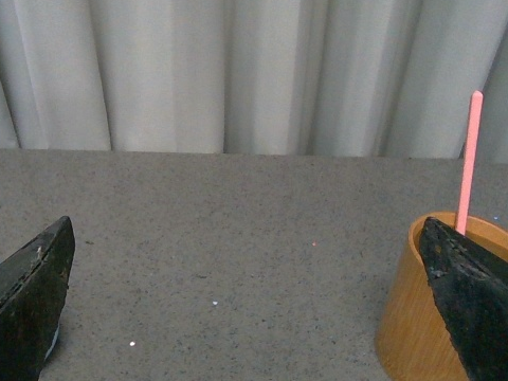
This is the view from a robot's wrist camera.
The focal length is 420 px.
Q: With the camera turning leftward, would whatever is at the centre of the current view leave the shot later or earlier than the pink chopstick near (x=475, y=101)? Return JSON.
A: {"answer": "later"}
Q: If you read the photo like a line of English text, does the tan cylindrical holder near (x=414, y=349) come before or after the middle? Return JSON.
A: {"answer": "after"}
